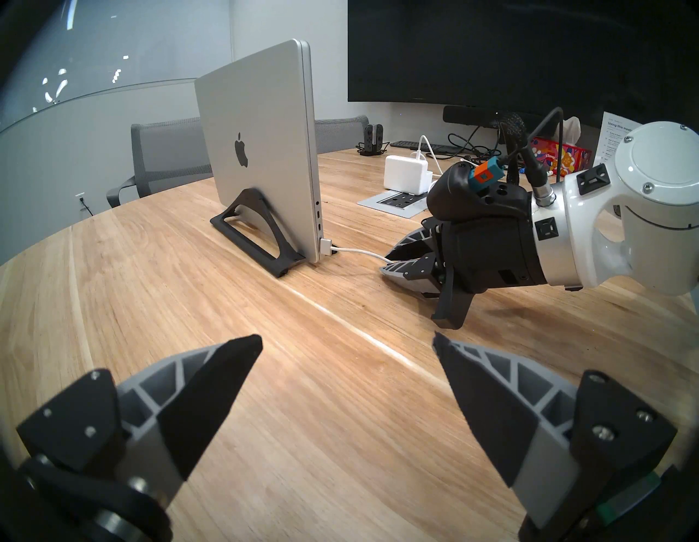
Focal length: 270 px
How much farther the spot at (131, 173) is than the spot at (360, 134) from the camera: 19.4 inches.
How much farther the MacBook seen at (257, 151) is than the wooden tabletop seen at (150, 303) from the camera: 1.8 inches.
How much farther the spot at (203, 144) is than the power adapter seen at (406, 173) from the camera: 28.2 inches.
How much farther the spot at (154, 59) is than the spot at (243, 284) from the camera: 51.6 inches.
